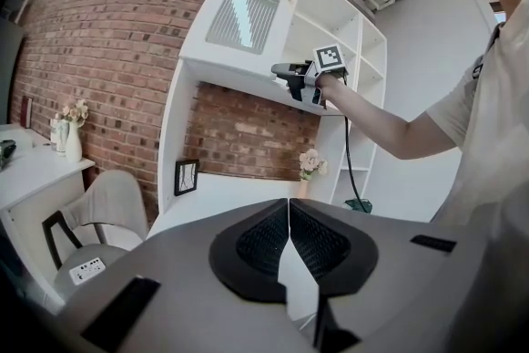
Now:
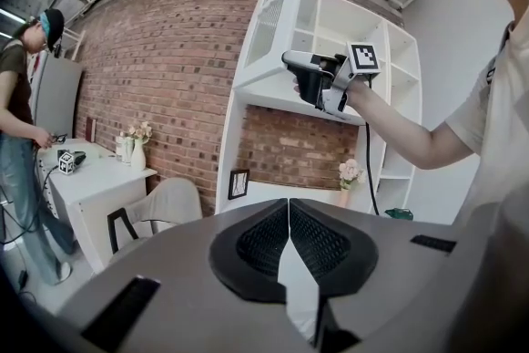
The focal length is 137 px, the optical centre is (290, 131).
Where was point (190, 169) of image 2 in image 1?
[130, 159]
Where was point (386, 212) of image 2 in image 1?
[346, 202]
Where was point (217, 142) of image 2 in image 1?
[160, 126]
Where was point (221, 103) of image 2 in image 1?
[169, 78]
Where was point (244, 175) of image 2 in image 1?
[192, 166]
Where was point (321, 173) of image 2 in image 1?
[280, 163]
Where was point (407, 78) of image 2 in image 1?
[373, 74]
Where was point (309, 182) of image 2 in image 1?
[266, 173]
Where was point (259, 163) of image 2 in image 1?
[210, 152]
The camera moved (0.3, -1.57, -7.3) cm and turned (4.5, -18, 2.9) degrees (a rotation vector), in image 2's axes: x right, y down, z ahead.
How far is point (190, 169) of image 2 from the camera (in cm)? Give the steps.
In image 1: (130, 159)
Lens distortion: too large to triangulate
Depth by eye: about 75.3 cm
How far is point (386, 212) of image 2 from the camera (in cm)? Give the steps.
In image 1: (346, 202)
Lens distortion: too large to triangulate
Depth by eye: about 56.8 cm
